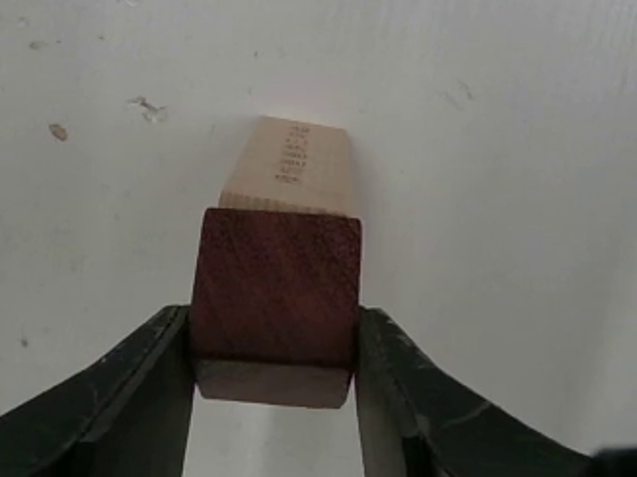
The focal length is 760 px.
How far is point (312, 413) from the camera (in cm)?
24.4
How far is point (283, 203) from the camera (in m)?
0.144
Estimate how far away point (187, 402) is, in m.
0.142
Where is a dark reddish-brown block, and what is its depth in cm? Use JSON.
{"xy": [275, 302], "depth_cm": 13.8}
